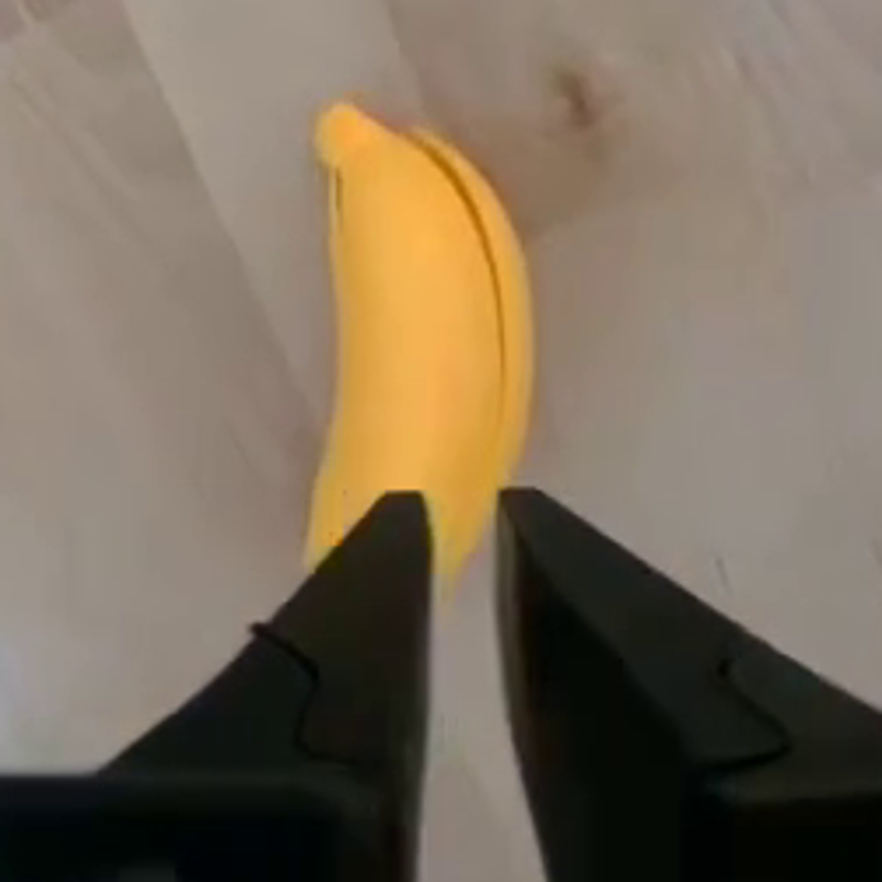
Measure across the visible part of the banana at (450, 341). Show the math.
True size ~ 3.5 cm
Edges: (337, 340), (529, 343)
Size in pixels = sqrt((529 - 337)**2 + (343 - 340)**2) = 192 px
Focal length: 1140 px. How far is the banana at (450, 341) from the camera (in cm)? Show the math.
Distance = focal length * true size / size in pixels = 1140 * 3.5 / 192 = 20.8 cm
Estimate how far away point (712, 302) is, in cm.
21.2
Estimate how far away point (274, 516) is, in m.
0.245
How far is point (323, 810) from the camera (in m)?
0.034
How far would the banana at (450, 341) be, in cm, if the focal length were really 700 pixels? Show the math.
Distance = focal length * true size / size in pixels = 700 * 3.5 / 192 = 12.8 cm
